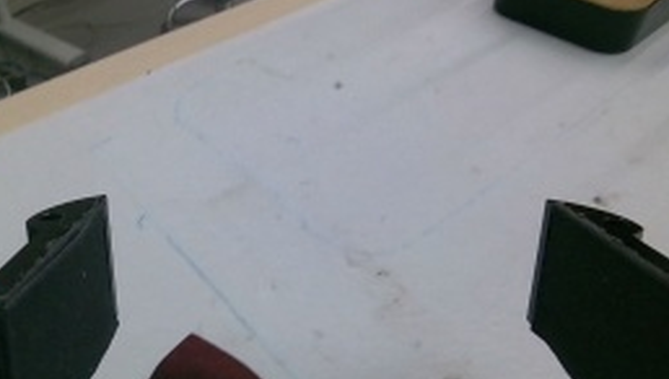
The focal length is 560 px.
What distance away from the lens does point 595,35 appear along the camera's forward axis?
37.4 centimetres

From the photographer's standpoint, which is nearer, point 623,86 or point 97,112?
point 97,112

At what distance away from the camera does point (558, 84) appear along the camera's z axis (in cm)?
35.4

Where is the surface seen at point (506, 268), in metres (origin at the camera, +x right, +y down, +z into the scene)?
(0.073, 0.034, 0.252)

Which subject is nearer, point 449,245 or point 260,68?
point 449,245

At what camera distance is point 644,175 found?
0.974 ft

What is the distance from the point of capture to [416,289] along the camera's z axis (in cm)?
24.1

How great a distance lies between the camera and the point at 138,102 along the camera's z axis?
33.2 cm

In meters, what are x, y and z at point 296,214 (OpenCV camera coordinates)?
(-0.019, 0.012, 0.270)

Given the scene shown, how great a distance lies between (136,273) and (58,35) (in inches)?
65.79

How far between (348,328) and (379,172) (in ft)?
0.307

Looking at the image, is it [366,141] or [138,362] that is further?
[366,141]

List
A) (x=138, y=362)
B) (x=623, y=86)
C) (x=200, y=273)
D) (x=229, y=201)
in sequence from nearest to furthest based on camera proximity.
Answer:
(x=138, y=362) → (x=200, y=273) → (x=229, y=201) → (x=623, y=86)

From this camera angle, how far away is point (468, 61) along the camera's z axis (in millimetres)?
370

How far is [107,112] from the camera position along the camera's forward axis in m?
0.324

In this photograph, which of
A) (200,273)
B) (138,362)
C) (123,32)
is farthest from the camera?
(123,32)

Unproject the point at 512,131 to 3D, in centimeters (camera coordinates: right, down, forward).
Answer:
(9.5, -3.2, 32.1)

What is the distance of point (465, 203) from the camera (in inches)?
10.99

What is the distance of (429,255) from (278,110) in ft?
0.426

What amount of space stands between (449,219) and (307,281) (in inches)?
2.99

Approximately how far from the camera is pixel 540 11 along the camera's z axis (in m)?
0.389

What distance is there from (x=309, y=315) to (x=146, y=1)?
1825 millimetres

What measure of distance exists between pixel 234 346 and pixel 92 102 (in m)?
0.195
